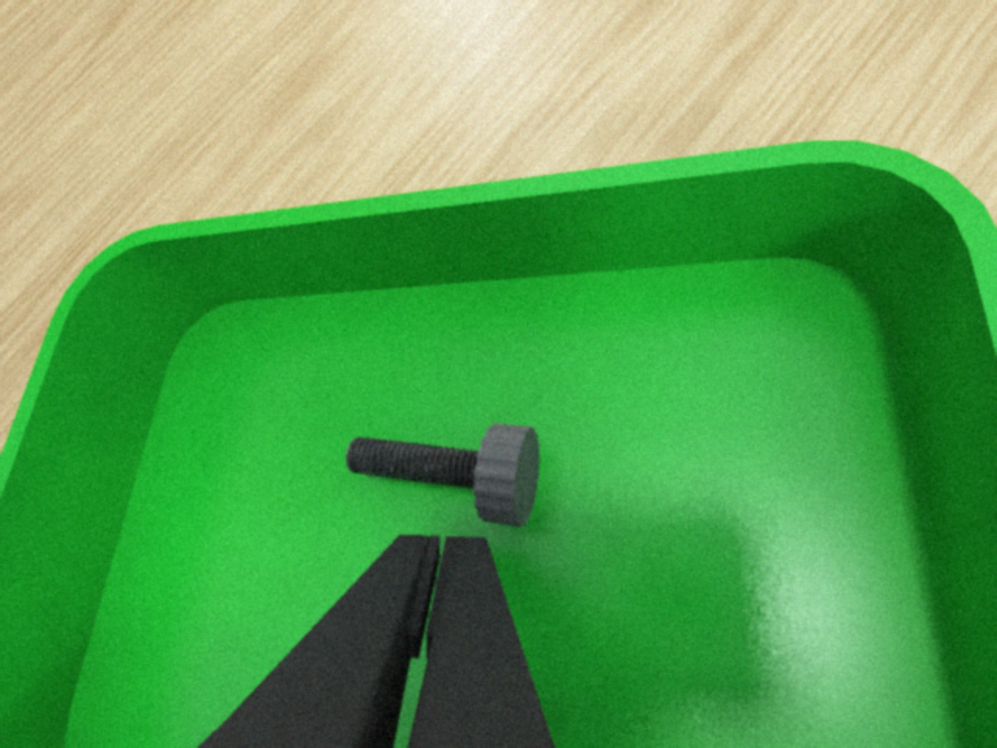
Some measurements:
Determine whether the tray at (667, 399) is positioned to the right of the gripper in the frame. Answer yes or no. -> Yes.
On the wrist camera, does the arm need to shift up or down to be pointed dead at the spot at (315, 552)? -> Down.
Could you work out the full three-part move from my fingertips to the spot at (273, 270)? In millimetres, please. -> 47 millimetres left, 45 millimetres up, 50 millimetres forward.
Ignoring left-right and up-down, how far ahead of the fingers along the gripper's axis is the tray? In millimetres, please. -> 21 millimetres.
How far should you strafe to line up with the bolt? In millimetres, please. -> 9 millimetres right.
how far left-right is the spot at (315, 552) relative to the hand
In millimetres, please. -> 31 millimetres left.
